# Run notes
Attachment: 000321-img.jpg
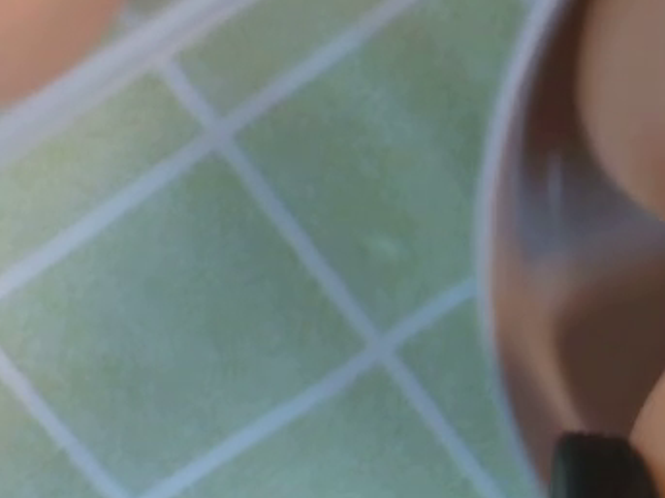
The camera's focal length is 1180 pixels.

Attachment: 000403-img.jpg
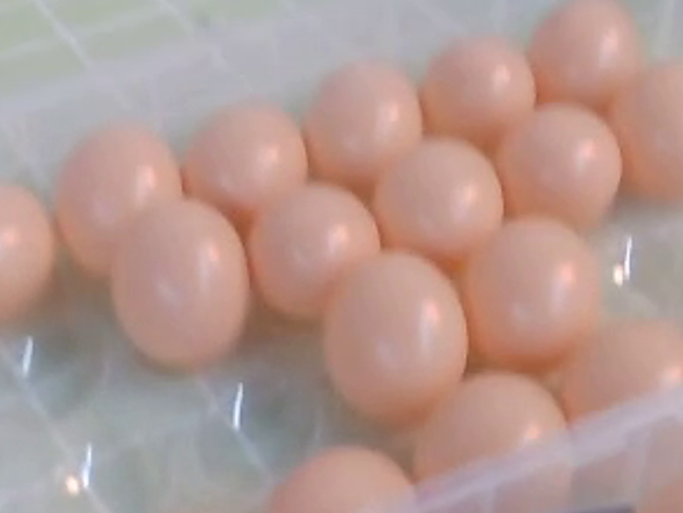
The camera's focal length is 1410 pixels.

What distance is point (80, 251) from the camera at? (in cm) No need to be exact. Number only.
47
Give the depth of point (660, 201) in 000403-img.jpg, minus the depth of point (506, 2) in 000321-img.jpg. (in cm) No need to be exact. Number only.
34
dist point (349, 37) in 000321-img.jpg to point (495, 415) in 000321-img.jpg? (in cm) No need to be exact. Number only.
6
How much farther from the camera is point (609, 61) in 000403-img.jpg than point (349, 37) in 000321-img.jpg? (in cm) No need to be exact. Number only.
33
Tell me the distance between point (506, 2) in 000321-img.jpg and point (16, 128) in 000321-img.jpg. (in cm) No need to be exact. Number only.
7
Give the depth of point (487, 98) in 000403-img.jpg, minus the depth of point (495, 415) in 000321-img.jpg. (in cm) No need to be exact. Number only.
31
